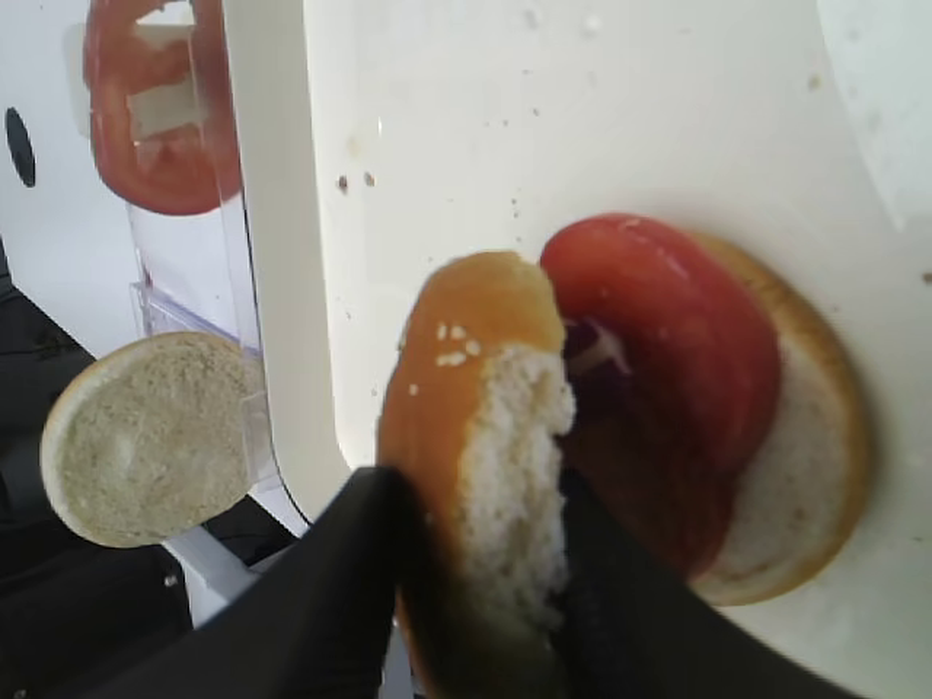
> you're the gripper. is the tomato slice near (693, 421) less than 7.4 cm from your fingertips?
Yes.
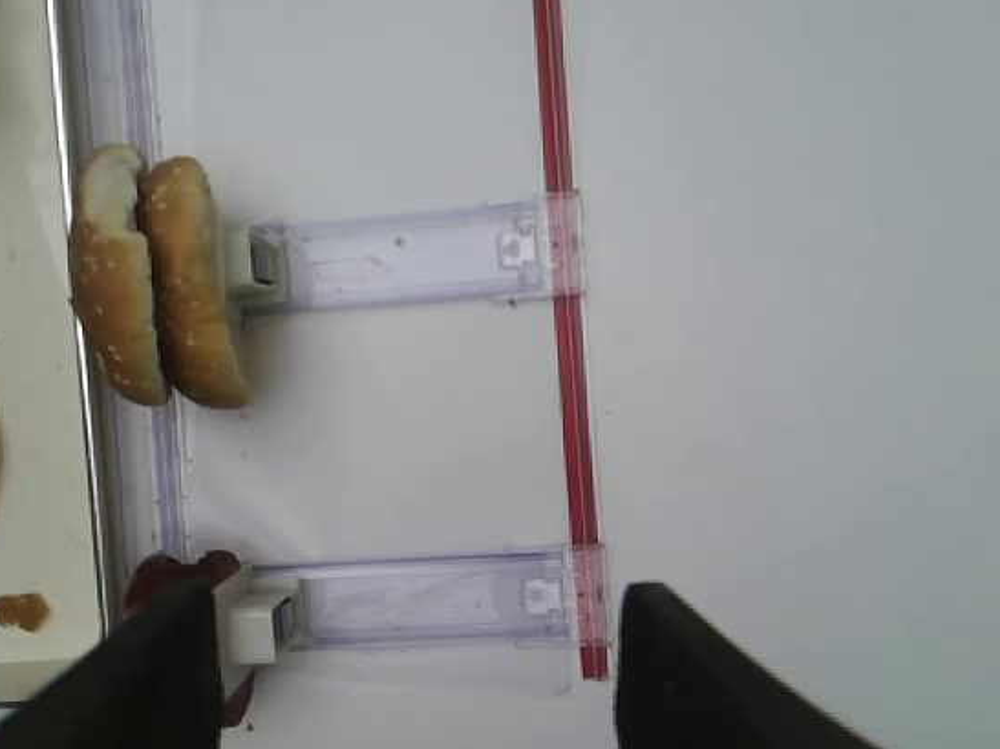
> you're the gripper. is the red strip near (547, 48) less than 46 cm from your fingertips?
Yes.
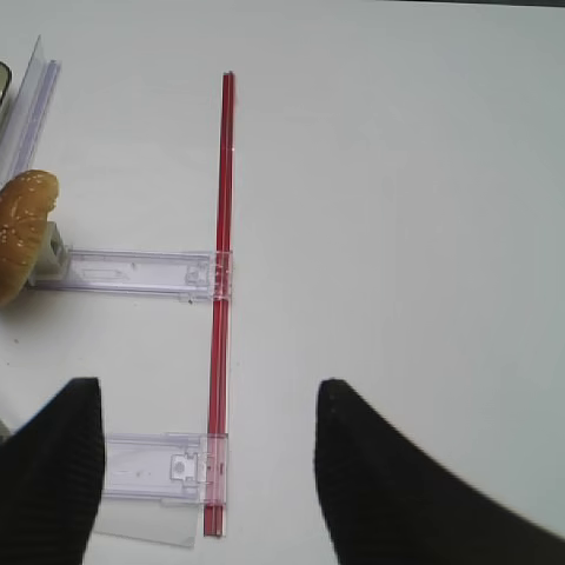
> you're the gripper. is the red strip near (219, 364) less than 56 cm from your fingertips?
Yes.
